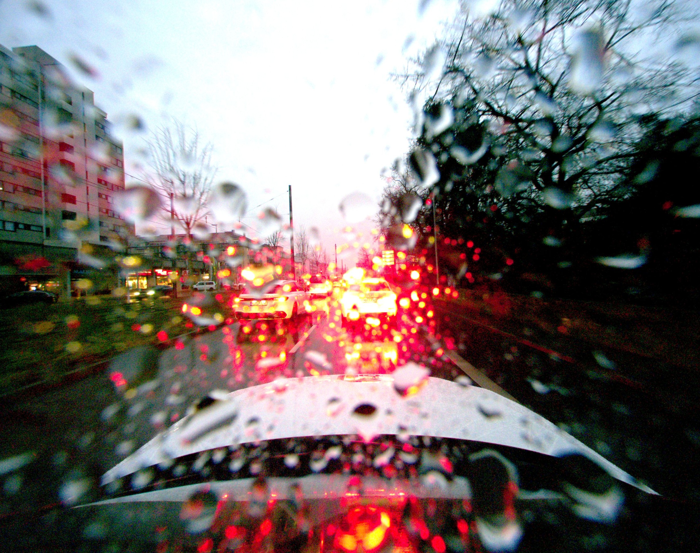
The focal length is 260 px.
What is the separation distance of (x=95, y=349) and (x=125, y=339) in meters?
0.65

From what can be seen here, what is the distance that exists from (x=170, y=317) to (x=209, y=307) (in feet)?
13.5

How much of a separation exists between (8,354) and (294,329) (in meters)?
5.92

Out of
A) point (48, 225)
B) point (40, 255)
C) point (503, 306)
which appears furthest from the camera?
point (48, 225)

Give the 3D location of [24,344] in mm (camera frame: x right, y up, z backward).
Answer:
(-7834, -1624, -6213)

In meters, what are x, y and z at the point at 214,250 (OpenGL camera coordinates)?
(-19.39, 3.30, -36.04)

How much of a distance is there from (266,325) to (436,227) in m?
13.3

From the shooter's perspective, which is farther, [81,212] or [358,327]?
[81,212]

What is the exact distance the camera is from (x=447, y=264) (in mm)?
18485

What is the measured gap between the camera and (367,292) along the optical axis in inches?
314

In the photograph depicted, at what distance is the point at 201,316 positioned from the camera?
963cm

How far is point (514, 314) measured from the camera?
25.2 feet

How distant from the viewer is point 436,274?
20.2 m

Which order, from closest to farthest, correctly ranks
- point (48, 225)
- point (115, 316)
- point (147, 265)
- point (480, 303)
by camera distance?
point (480, 303), point (115, 316), point (147, 265), point (48, 225)

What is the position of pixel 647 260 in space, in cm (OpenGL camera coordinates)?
(603, 30, -540)

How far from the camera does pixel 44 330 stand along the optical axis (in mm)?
7568

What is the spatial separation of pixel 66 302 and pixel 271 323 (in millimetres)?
38961

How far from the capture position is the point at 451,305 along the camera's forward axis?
41.8ft

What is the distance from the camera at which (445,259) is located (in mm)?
18371

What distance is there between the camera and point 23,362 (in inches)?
183

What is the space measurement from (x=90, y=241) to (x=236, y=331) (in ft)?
173

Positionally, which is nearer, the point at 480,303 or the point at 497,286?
the point at 480,303
